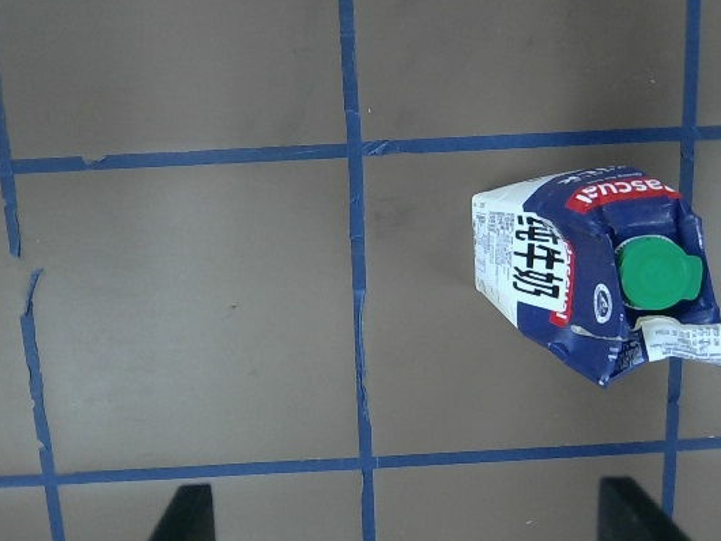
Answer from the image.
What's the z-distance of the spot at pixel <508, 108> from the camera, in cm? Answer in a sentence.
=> The estimated depth of the spot at pixel <508, 108> from the camera is 44.5cm.
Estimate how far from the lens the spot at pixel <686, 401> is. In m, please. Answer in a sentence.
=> The z-distance from the camera to the spot at pixel <686, 401> is 0.493m.
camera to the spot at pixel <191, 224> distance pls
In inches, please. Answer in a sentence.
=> Seen from the camera, the spot at pixel <191, 224> lies at a depth of 17.9in.
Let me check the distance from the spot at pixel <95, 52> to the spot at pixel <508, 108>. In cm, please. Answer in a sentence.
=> The vector from the spot at pixel <95, 52> to the spot at pixel <508, 108> has a length of 28.7cm.
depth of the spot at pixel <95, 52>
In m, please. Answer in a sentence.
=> The depth of the spot at pixel <95, 52> is 0.430m.
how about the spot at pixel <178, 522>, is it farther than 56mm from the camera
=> yes
